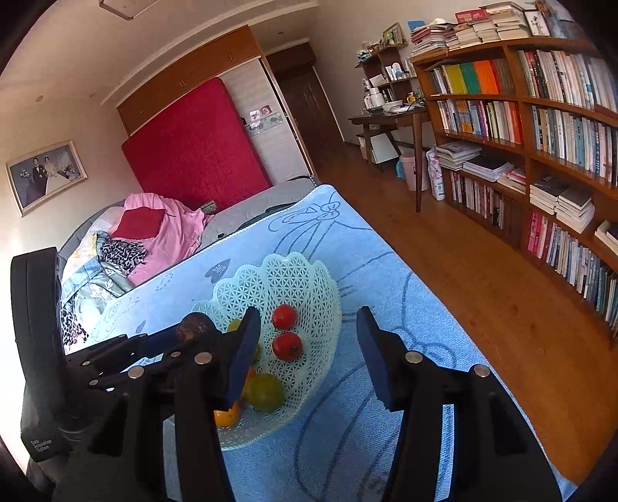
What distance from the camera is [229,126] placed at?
8.585 ft

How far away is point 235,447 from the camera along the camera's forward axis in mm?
112

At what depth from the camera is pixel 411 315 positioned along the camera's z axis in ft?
0.698

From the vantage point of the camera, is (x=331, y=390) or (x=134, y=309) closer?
(x=331, y=390)

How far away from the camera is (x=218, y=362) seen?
3.02 inches

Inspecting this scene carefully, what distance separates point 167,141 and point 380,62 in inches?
111.01

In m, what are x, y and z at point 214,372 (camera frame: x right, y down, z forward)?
(-0.033, 0.043, 0.073)

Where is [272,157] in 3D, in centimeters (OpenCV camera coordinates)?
(-47.2, -136.5, 316.8)

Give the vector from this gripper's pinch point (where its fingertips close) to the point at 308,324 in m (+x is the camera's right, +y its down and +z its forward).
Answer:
(0.001, 0.037, 0.110)

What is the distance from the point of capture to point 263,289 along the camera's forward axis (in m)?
0.291

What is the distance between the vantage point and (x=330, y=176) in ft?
10.644

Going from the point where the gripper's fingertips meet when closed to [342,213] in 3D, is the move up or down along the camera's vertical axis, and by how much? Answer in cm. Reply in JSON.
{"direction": "up", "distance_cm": 11.1}

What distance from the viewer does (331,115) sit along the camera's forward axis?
4815 millimetres

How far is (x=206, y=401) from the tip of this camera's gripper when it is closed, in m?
0.078

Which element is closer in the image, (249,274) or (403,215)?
(249,274)

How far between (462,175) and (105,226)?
2.870 meters

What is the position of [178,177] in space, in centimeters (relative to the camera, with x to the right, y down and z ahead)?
(-177.9, -105.8, 284.9)

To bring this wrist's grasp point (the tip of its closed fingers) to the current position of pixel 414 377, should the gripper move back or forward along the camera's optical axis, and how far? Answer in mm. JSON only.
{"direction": "back", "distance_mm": 62}

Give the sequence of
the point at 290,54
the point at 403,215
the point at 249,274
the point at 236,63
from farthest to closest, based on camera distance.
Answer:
the point at 290,54 > the point at 236,63 > the point at 403,215 > the point at 249,274

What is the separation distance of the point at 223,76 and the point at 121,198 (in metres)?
2.157

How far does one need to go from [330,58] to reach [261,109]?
1690 mm

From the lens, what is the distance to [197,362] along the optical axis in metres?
0.074

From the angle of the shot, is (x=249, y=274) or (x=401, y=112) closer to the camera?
(x=249, y=274)

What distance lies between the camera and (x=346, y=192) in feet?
8.394

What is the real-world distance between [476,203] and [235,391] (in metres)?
1.752

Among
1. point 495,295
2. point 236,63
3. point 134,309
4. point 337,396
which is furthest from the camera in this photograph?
point 236,63

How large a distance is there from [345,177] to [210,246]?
2.683 meters
